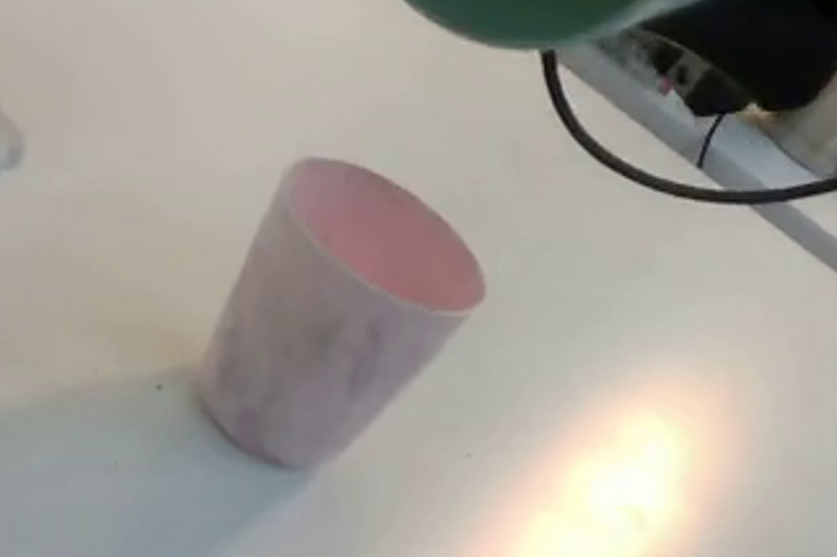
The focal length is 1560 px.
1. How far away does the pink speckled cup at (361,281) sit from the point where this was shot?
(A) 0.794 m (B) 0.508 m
B
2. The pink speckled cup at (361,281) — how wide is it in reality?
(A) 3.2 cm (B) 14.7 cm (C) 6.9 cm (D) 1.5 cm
C
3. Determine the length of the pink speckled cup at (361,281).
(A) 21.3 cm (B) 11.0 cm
B
